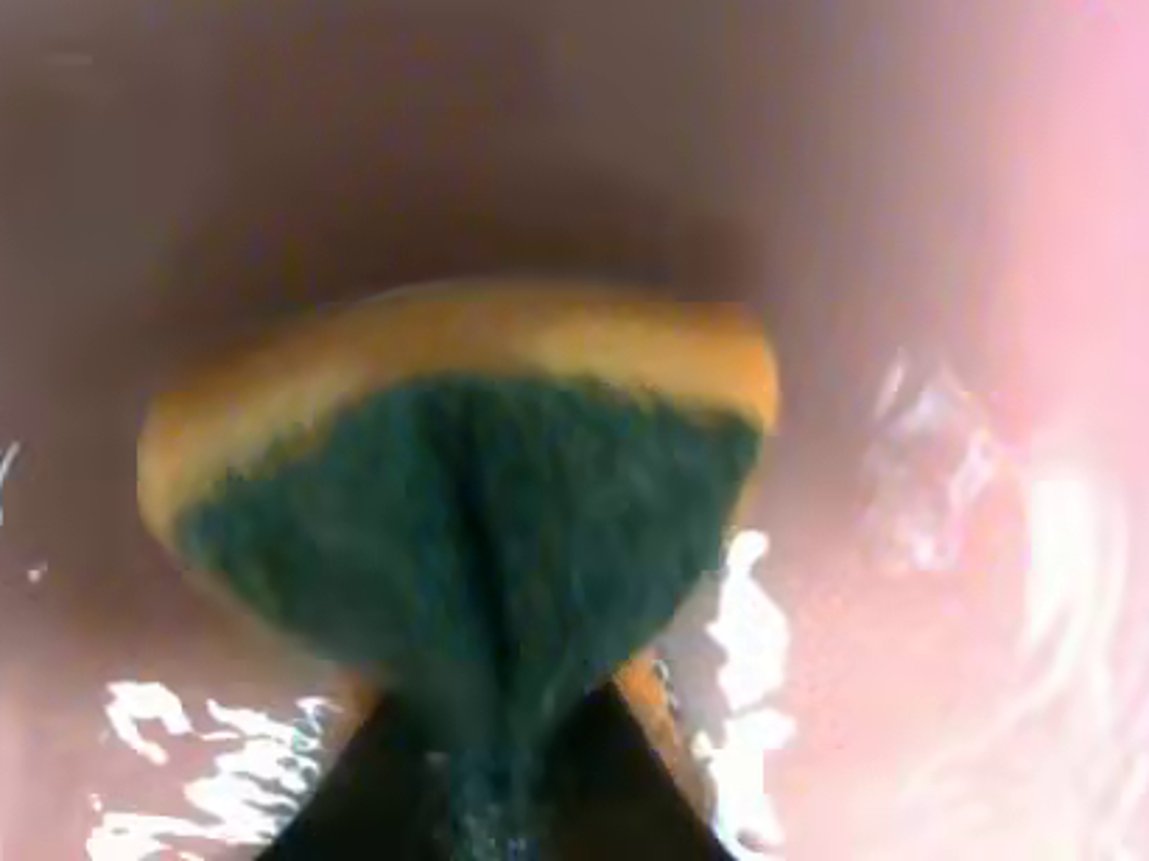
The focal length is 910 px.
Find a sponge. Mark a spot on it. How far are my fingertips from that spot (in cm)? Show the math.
Where the fingertips would meet: at (493, 681), depth ≈ 9.5 cm
Sponge: at (448, 471), depth ≈ 7.6 cm
Forward = object depth − fingertip depth = 7.6 − 9.5 = -1.9 cm
Right of the fingertips ≈ -0.4 cm
Down from the fingertips ≈ -2.4 cm
Total distance = √(forward² + right² + down²) = √((-1.9)² + (-0.4)² + (-2.4)²) = 3.1 cm
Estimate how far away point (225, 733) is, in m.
0.092
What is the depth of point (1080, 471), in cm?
10.4
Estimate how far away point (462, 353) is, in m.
0.076
